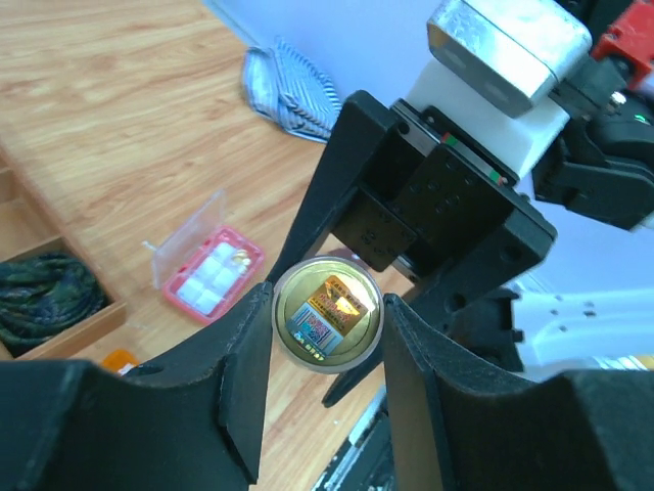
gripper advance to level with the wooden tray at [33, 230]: 18 centimeters
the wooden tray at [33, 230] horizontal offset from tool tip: Left: 30 centimeters
